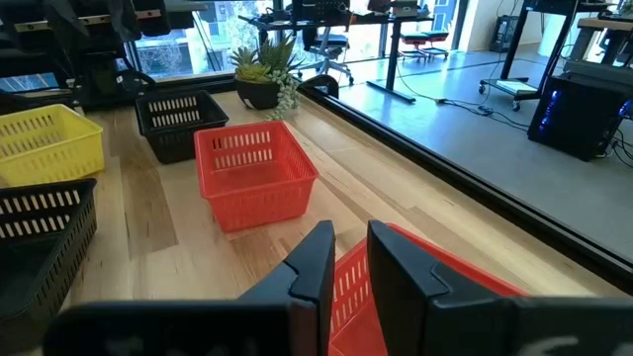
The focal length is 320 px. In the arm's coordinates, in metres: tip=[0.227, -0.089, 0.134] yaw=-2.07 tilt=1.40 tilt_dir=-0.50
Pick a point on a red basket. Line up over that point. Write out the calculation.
Red basket: pixel (354, 325)
Where the gripper would land: below the picture
Error right in the picture ~ 0.016 m
Error up in the picture ~ 0.069 m
Picture right, in the arm's axes = (cos(yaw), sin(yaw)) = (cos(-2.07), sin(-2.07)) = (-0.479, -0.878)
Picture up, in the arm's axes = (-sin(yaw), cos(yaw)) = (0.878, -0.479)
Move = error right * picture right + error up * picture up = 0.016 * (-0.479, -0.878) + 0.069 * (0.878, -0.479) = (0.053, -0.047) m
Target = tip + move = (0.227, -0.089) + (0.053, -0.047) = (0.280, -0.136) m
Length of the move = sqrt(0.053**2 + (-0.047)**2) = 0.071 m
Lined up before moving (within 0.02 m)? 0.071 >= 0.02, so no
